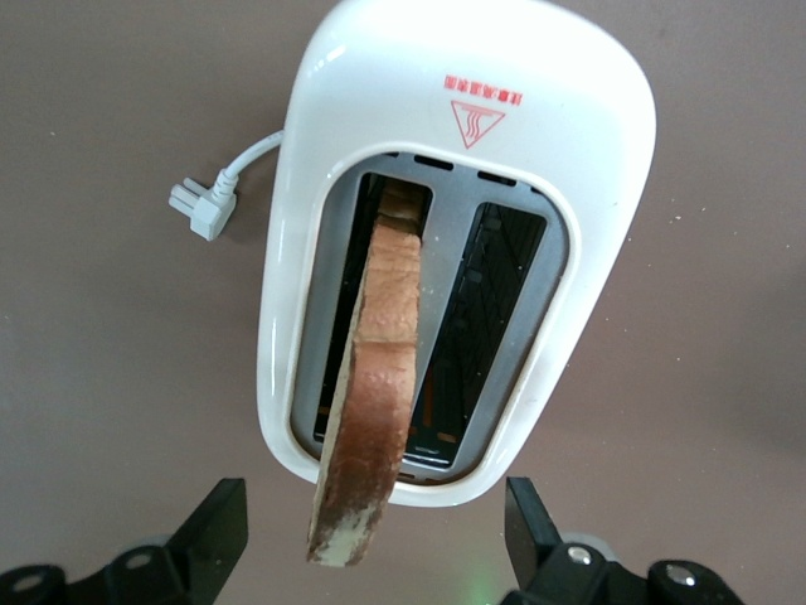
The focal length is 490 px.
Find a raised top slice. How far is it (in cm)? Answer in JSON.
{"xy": [370, 405], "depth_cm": 12.9}
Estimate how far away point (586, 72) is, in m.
0.146
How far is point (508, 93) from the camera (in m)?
0.148
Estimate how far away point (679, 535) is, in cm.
47.9
